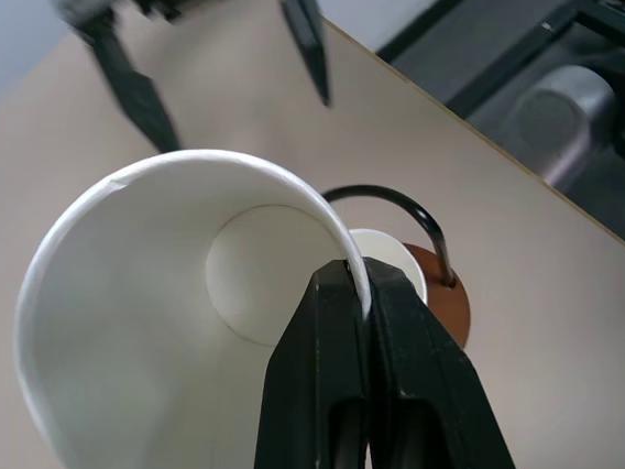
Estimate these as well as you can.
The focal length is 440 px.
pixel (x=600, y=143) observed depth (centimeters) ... 45.0
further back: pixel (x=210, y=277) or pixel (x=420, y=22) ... pixel (x=420, y=22)
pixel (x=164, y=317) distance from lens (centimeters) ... 12.7
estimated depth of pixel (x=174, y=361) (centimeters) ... 12.3
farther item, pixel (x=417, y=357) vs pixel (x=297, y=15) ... pixel (x=297, y=15)
